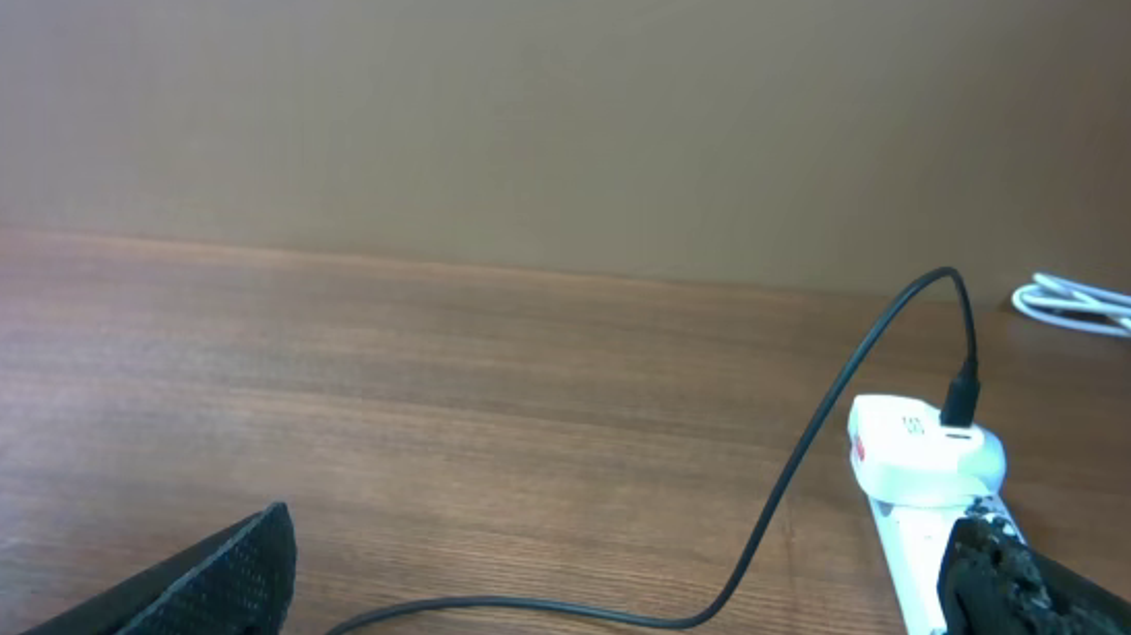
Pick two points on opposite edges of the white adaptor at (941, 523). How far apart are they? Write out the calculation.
Actual span ≈ 6.4 cm
Edges: (881, 544), (1001, 504)
Span in pixels = √((1001 - 881)² + (544 - 504)²) = 126 px
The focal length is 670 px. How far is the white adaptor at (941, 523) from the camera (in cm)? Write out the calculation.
Distance = focal length × actual span / span in pixels = 670 × 6.4 / 126 = 34.0 cm
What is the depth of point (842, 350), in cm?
52.6
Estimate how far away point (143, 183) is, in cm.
64.5
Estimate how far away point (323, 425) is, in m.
0.412
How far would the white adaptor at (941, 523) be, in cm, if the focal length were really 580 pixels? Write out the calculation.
Distance = focal length × actual span / span in pixels = 580 × 6.4 / 126 = 29.5 cm
